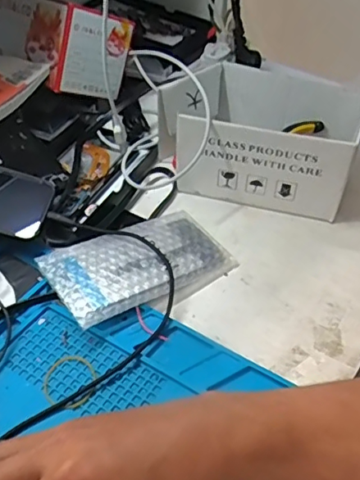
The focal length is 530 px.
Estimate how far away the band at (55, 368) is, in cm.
42.1
